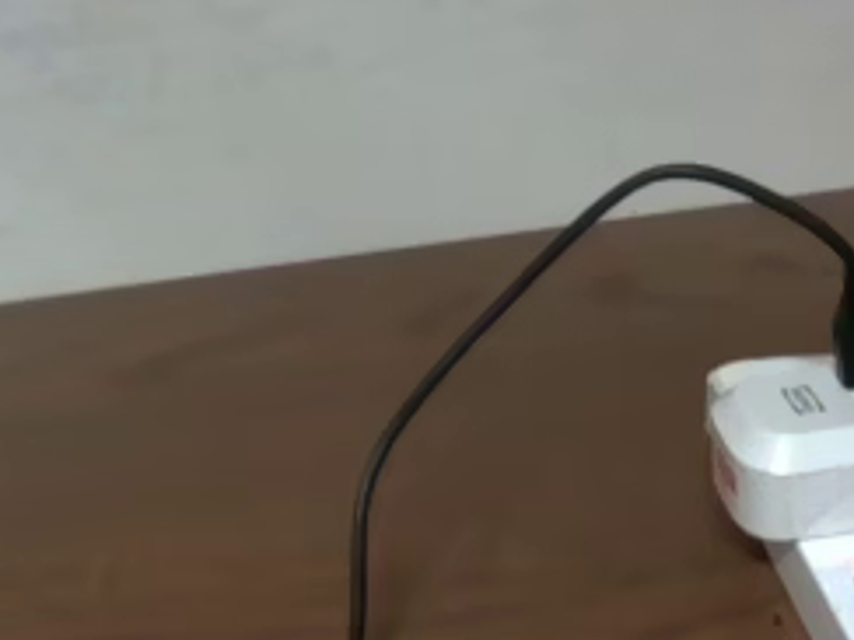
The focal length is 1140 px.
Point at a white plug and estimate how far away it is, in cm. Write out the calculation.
Position in the image: (838, 456)
Edges: (834, 370), (848, 530)
Span in pixels = sqrt((848 - 834)^2 + (530 - 370)^2) = 161 px
True span: about 4.7 cm
Depth = focal length * true span / span in pixels = 1140 * 4.7 / 161 = 33.3 cm
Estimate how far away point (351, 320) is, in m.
0.56
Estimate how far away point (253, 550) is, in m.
0.41
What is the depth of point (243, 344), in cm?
55.5
